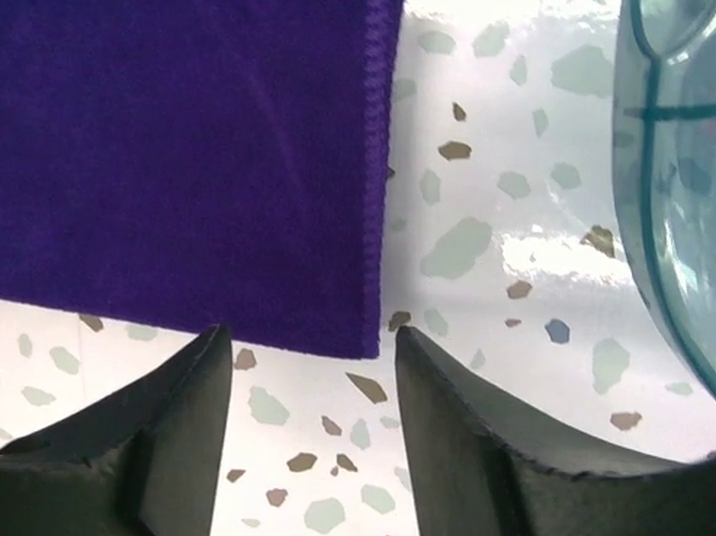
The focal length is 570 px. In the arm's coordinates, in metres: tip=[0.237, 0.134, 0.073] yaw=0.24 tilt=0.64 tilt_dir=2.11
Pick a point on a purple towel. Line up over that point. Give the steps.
Purple towel: pixel (121, 116)
Where the gripper would land: (346, 285)
Error right in the picture ≈ -0.081 m
Error up in the picture ≈ 0.057 m
Picture right, in the arm's axes = (cos(yaw), sin(yaw)) = (cos(0.24), sin(0.24)) = (0.971, 0.238)
Picture up, in the arm's axes = (-sin(yaw), cos(yaw)) = (-0.238, 0.971)
Move = error right × picture right + error up × picture up = -0.081 × (0.971, 0.238) + 0.057 × (-0.238, 0.971) = (-0.092, 0.036) m
Goal = tip + move = (0.237, 0.134) + (-0.092, 0.036) = (0.145, 0.170) m
Distance to move = √((-0.092)² + 0.036²) = 0.099 m
Already lined up (within 0.02 m)? 0.099 ≥ 0.02, so no
